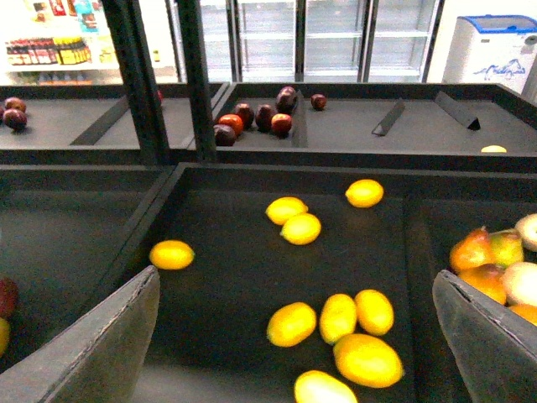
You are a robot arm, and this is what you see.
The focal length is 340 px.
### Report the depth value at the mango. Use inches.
The camera sees the mango at a depth of 17.7 in.

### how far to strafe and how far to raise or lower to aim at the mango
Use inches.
To point right at the mango, I need to shift 4.9 in right and 13.2 in down.

